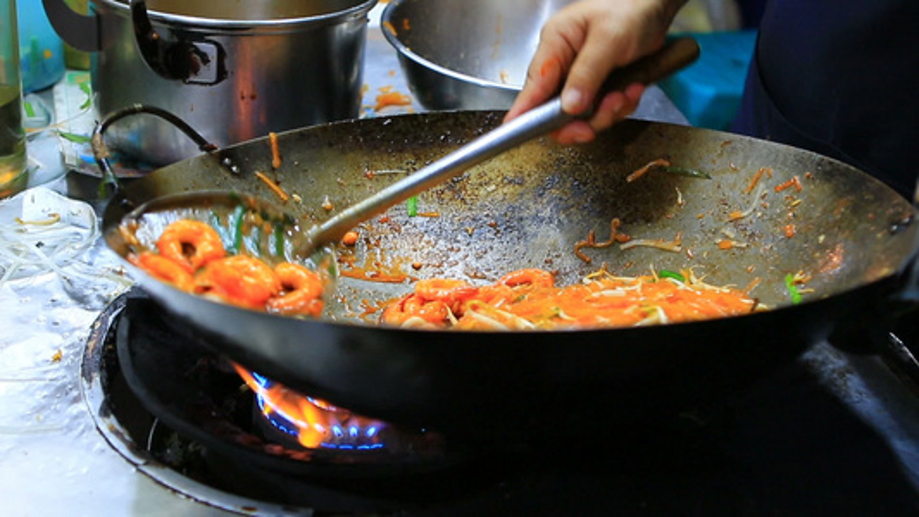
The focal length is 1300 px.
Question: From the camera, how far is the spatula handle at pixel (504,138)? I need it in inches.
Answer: Approximately 35.5 inches

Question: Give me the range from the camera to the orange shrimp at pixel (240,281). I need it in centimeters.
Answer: Approximately 78.8 centimeters

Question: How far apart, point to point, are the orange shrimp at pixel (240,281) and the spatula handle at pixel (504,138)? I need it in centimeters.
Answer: Approximately 22.2 centimeters

